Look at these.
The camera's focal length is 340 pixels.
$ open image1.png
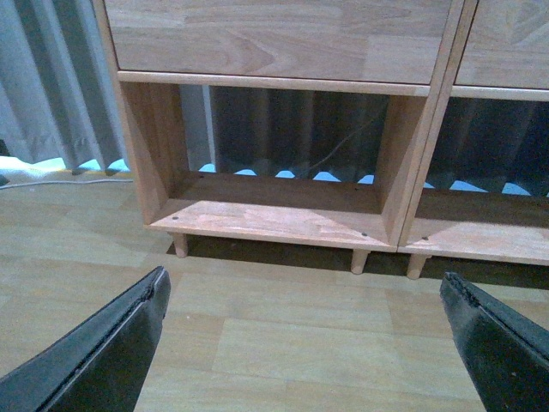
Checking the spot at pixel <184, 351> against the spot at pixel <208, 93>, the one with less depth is the spot at pixel <184, 351>.
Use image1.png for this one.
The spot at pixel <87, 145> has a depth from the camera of 116.6 cm.
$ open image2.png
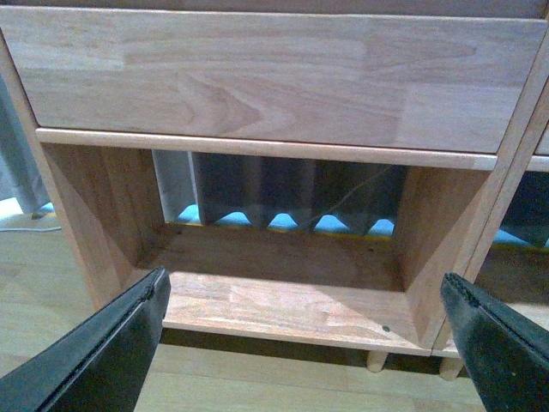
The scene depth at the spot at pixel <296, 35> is 33.5 cm.
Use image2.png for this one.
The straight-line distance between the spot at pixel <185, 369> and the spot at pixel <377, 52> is 66.1 cm.
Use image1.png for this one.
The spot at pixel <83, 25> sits 95.5 cm from the camera.
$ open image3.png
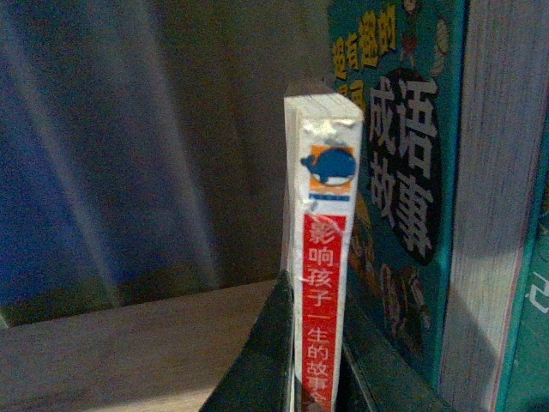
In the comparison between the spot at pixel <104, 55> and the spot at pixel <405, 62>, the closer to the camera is the spot at pixel <405, 62>.
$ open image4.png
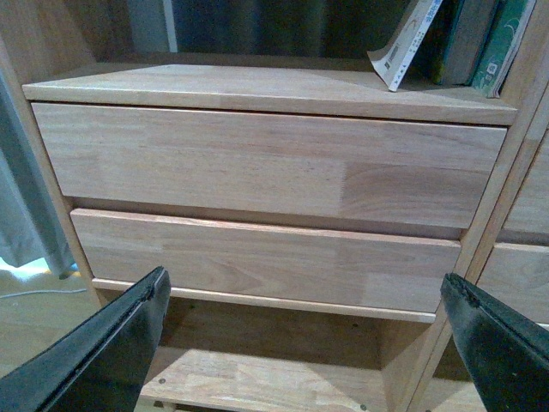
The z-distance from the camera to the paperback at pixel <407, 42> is 38.9 cm.
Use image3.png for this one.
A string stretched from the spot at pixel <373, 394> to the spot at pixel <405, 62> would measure 12.8 cm.
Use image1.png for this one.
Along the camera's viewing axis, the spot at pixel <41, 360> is 6.5 cm out.
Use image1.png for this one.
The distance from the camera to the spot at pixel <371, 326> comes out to 72.4 cm.
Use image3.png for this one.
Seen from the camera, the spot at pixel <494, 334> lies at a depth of 15.9 cm.
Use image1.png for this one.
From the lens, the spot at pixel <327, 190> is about 98.2 cm away.
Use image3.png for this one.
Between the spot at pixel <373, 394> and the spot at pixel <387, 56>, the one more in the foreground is the spot at pixel <373, 394>.
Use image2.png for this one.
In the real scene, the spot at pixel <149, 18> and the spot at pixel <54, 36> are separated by 11.5 cm, point to point.
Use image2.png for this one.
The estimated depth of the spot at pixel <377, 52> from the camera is 33.5 cm.
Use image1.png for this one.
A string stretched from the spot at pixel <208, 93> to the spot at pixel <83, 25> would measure 39.7 cm.
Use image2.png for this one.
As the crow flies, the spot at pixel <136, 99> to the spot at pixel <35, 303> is 73.6 cm.
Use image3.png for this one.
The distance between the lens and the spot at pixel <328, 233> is 6.1 cm.
